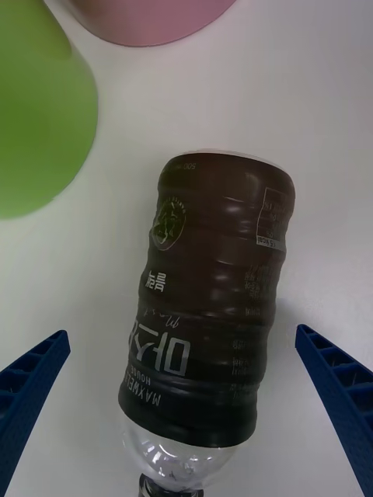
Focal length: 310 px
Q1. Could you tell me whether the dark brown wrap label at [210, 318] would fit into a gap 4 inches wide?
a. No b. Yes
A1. b.

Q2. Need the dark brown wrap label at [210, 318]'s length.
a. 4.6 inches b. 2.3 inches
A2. a.

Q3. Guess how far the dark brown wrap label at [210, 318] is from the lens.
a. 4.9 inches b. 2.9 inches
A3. a.

